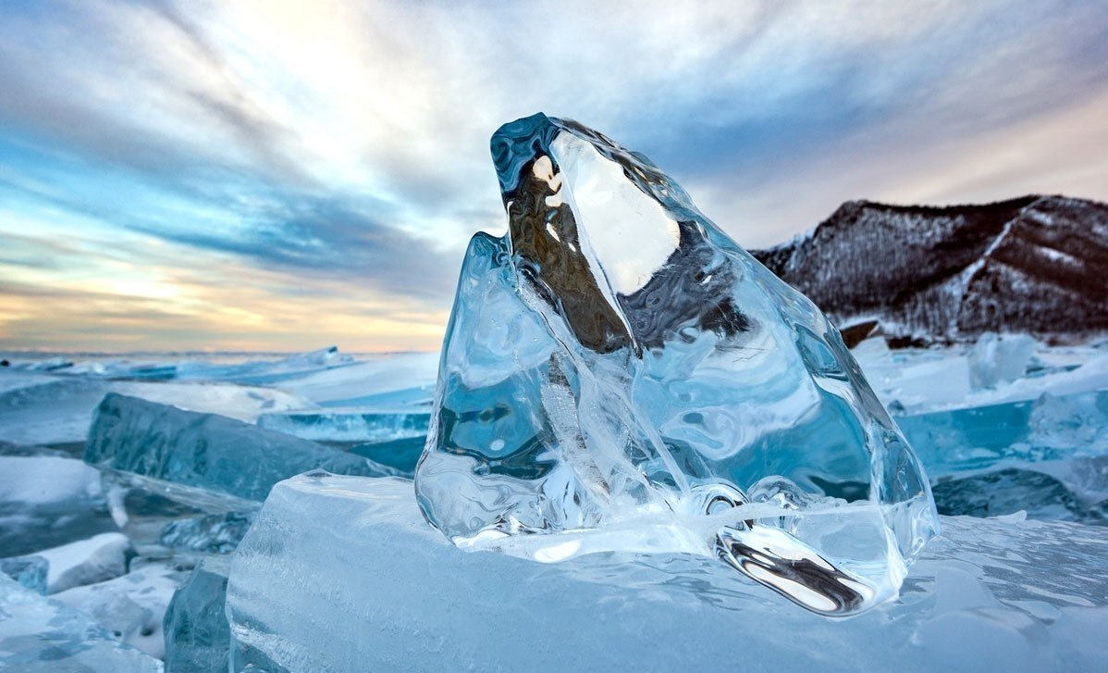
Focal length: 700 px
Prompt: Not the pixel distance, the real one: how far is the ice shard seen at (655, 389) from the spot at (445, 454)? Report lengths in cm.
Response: 19.8 cm

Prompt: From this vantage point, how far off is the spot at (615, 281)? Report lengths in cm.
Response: 59.5 cm

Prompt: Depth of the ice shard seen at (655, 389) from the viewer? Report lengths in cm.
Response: 58.8 cm

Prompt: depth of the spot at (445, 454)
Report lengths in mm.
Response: 628 mm

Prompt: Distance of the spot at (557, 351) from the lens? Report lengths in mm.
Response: 638 mm

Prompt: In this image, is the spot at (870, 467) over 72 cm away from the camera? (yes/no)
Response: no

